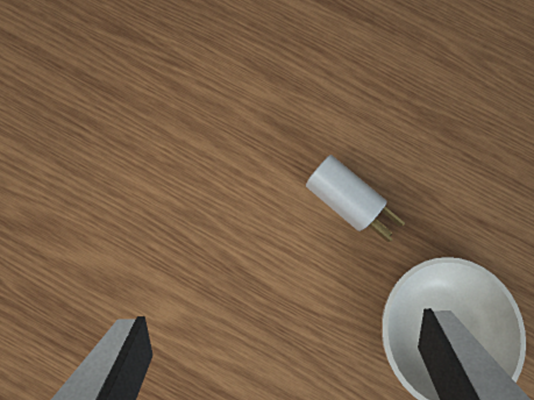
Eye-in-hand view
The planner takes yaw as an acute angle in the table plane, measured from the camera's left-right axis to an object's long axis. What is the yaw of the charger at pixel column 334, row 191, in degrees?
~41 degrees.
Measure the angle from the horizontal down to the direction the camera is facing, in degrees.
~77 degrees.
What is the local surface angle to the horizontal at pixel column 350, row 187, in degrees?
~1 degree.
